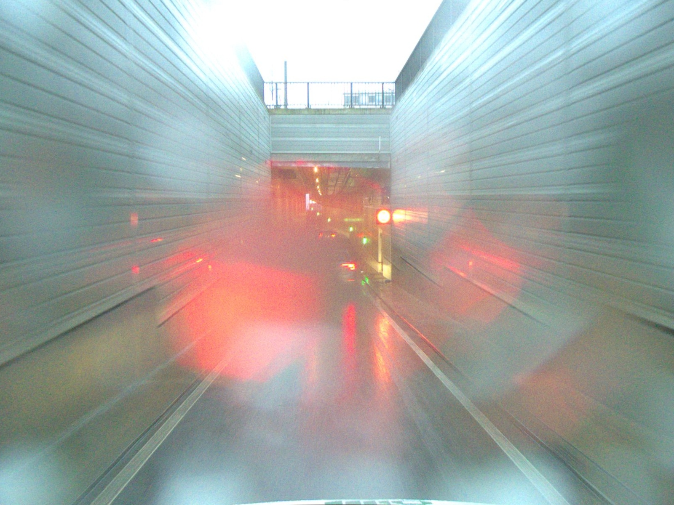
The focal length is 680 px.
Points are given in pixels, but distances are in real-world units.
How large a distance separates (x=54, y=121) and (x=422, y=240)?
14.7 m

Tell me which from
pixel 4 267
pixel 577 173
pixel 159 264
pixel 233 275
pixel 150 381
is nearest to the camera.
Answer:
pixel 4 267

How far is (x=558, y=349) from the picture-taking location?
807cm

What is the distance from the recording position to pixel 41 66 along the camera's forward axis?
5.02 metres

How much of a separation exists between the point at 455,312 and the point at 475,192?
124 inches

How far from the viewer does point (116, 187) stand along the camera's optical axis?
6.86 m

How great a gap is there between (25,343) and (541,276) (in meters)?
6.20

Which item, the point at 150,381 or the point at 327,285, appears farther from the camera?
the point at 327,285

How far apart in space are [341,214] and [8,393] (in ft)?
56.0

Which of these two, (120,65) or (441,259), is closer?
(120,65)

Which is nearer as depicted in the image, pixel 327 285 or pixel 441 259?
pixel 441 259

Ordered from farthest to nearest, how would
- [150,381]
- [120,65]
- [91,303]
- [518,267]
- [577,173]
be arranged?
[518,267], [150,381], [577,173], [120,65], [91,303]

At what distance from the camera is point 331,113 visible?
27264 millimetres

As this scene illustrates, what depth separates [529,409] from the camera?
22.9ft

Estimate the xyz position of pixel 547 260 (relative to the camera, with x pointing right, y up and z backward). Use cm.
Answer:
(263, -10, -846)

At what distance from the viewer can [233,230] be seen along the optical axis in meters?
15.6

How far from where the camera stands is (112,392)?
6551mm

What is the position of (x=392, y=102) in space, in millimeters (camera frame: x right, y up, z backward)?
(2255, 5760, -27344)

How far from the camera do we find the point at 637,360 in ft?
20.0

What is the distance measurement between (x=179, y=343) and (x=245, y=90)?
9.94 meters

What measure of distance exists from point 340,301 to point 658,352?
51.8 feet

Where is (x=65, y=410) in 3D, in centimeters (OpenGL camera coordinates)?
(-218, -120, -548)

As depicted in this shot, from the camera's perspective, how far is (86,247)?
592 centimetres
